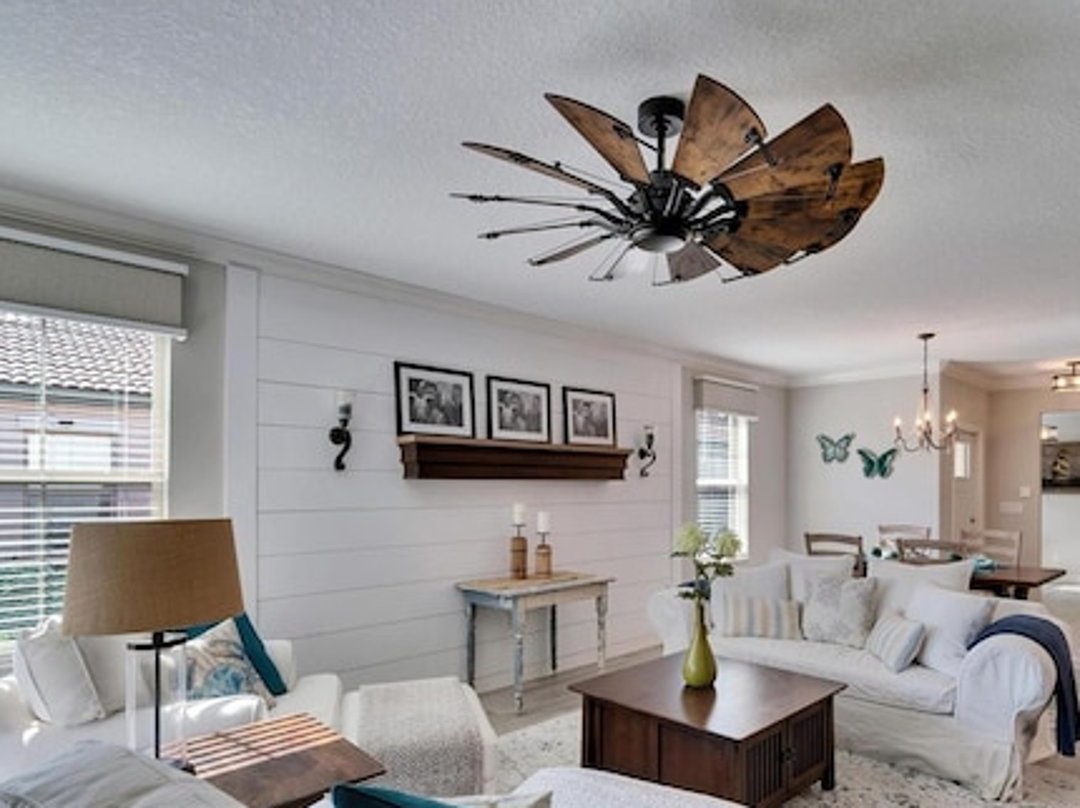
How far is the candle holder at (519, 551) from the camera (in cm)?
461.3
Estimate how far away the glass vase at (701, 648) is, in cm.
310.0
